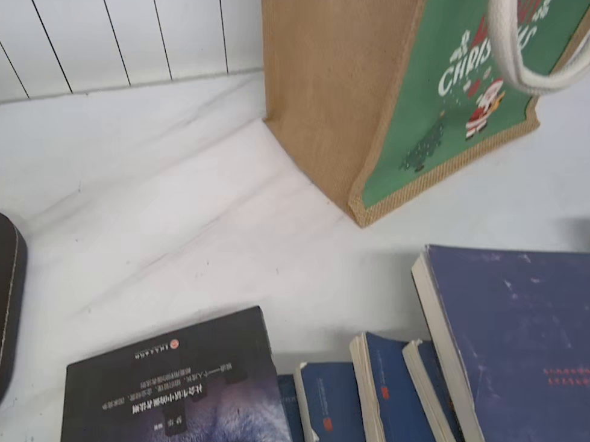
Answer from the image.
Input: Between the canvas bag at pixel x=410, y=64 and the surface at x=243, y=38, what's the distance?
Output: 335 mm or so.
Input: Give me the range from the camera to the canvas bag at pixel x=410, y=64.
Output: Approximately 286 mm.
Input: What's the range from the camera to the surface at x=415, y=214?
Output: Roughly 401 mm.
